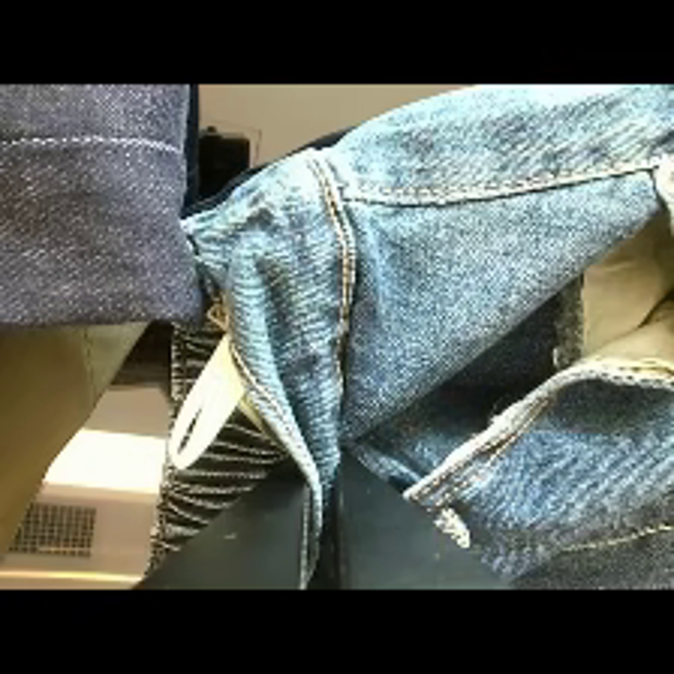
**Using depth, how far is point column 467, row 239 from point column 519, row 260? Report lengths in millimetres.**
7 millimetres

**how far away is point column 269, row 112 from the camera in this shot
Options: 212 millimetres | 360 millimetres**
212 millimetres

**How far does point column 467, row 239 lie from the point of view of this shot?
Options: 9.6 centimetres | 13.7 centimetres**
9.6 centimetres

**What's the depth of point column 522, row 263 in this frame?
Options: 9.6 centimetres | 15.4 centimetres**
9.6 centimetres

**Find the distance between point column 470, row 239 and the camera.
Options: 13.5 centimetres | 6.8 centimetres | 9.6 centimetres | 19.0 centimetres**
9.6 centimetres

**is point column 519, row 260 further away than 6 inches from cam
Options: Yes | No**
No

